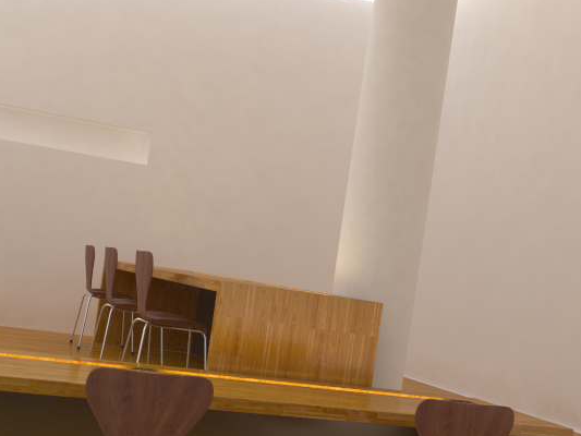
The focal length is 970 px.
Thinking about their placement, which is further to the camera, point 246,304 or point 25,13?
point 25,13

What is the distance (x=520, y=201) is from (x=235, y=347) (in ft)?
10.5

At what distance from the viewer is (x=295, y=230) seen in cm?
806

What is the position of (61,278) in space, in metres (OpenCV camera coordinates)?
(-1.75, 0.47, 7.42)

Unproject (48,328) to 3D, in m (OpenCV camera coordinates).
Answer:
(-1.85, 0.85, 7.38)

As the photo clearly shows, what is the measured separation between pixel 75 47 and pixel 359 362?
4216mm

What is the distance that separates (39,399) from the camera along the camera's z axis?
3.75 meters

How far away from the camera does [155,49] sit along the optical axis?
769cm

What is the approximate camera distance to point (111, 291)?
542 centimetres

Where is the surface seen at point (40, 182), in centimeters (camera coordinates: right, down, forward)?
(-188, -26, 738)

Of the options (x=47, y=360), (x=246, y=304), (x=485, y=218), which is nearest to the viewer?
(x=47, y=360)

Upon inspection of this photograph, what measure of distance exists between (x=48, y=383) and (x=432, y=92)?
262 centimetres

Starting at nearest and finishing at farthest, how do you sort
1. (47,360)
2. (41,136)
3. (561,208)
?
(47,360) < (561,208) < (41,136)

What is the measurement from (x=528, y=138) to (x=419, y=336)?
1899 millimetres

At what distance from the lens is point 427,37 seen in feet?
16.0

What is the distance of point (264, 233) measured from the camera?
26.1 feet

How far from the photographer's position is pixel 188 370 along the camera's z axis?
392 centimetres

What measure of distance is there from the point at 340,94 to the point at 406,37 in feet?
11.0

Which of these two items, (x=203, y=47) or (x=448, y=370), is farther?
(x=203, y=47)

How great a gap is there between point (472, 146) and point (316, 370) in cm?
364

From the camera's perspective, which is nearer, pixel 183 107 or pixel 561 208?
pixel 561 208

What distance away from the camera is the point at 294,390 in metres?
3.71

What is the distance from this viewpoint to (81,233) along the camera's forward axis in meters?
7.47
